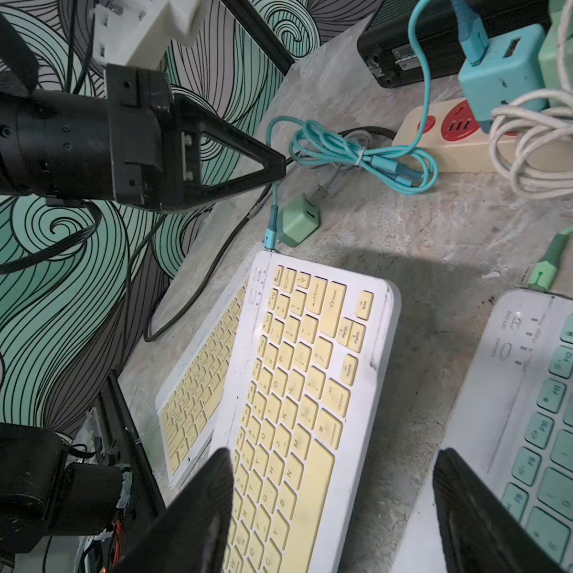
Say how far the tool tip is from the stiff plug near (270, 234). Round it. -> 24cm.
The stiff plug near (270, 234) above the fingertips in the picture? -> Yes.
